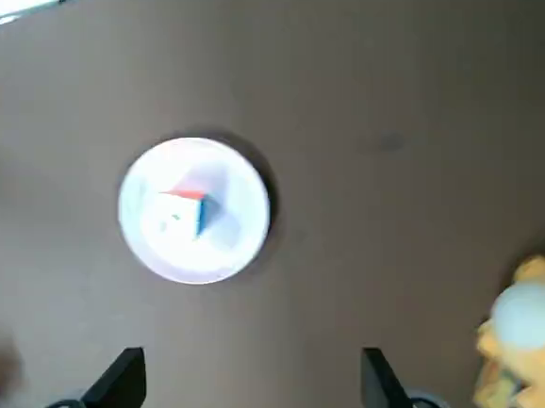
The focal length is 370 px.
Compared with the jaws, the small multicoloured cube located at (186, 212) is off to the left.
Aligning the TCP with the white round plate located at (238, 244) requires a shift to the left.
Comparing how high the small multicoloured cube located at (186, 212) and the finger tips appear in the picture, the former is higher.
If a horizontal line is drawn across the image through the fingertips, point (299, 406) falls below it.
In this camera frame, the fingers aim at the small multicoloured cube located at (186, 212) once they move up.
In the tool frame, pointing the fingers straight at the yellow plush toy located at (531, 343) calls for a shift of 11 inches to the right and 4 inches down.
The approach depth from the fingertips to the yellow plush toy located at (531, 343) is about 9 inches.
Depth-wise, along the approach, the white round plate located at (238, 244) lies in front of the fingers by 12 inches.
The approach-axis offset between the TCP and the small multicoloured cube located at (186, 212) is 11 inches.
